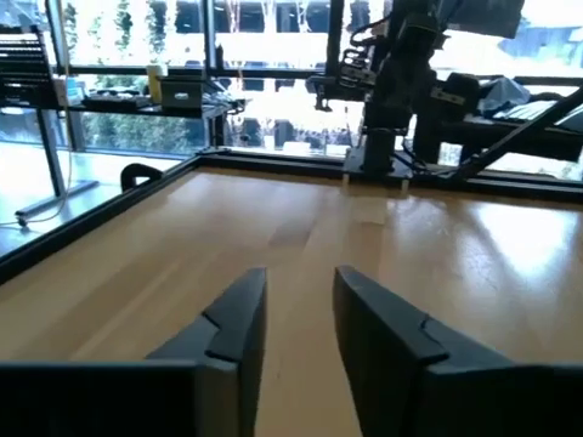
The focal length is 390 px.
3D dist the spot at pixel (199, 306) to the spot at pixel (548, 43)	316 centimetres
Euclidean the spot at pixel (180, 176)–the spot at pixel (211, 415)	75 centimetres
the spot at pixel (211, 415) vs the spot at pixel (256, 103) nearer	the spot at pixel (211, 415)
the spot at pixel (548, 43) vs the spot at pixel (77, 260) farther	the spot at pixel (548, 43)
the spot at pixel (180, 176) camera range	76 centimetres
